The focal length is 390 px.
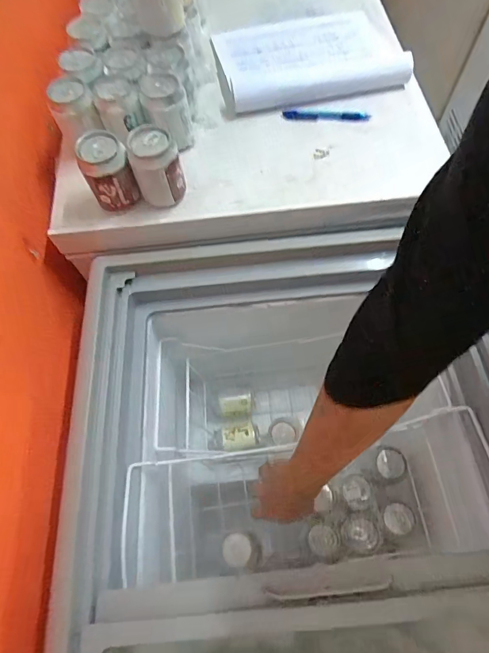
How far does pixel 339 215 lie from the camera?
0.573 metres

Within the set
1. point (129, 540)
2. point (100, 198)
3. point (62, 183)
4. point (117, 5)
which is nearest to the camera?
point (129, 540)

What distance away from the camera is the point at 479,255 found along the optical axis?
1.004ft

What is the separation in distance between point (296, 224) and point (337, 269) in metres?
0.091

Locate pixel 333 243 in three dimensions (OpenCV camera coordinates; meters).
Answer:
(0.129, -0.120, 0.564)

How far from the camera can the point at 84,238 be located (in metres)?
0.563

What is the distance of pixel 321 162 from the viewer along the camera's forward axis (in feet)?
1.906

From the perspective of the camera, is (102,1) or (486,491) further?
(102,1)

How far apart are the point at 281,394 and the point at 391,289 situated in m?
0.592

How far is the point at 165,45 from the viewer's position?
1.892ft

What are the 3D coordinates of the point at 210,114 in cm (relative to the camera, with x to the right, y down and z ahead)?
(-5.4, -33.9, 62.4)

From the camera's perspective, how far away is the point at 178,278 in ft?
1.898

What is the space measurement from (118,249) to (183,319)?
144 millimetres

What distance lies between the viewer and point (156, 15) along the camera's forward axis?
0.552 metres

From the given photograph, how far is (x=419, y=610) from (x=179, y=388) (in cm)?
53.3

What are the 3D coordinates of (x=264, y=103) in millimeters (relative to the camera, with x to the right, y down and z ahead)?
(31, -352, 618)

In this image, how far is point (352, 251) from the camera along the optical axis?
568mm

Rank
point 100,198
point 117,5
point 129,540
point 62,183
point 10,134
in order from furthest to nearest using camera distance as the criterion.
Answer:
point 10,134 > point 117,5 > point 62,183 > point 100,198 > point 129,540

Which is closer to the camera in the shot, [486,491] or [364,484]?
[486,491]

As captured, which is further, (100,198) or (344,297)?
(344,297)

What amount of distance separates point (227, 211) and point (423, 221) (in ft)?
1.032

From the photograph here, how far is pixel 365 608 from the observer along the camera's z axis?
0.387m

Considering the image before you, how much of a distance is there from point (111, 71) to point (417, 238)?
49.9 centimetres
